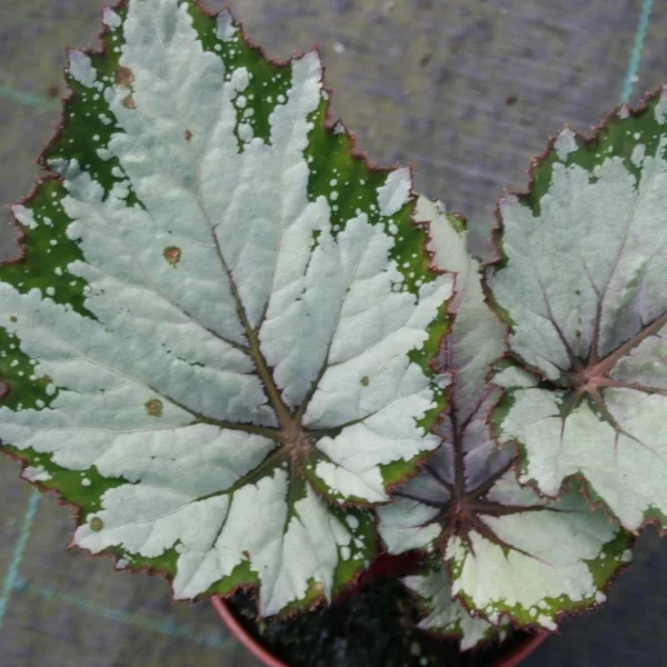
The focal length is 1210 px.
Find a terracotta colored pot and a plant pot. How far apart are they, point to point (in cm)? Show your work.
Terracotta colored pot: at (371, 575), depth ≈ 43.0 cm
Plant pot: at (275, 660), depth ≈ 45.7 cm
Offset across the image ≈ 5.2 cm
Depth offset = 45.7 − 43.0 = 2.7 cm
Total distance = √(offset across the image² + depth offset²) = √(5.2² + 2.7²) = 5.9 cm
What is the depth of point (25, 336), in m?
0.353
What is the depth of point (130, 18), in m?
0.350
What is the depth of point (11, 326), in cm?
35.3
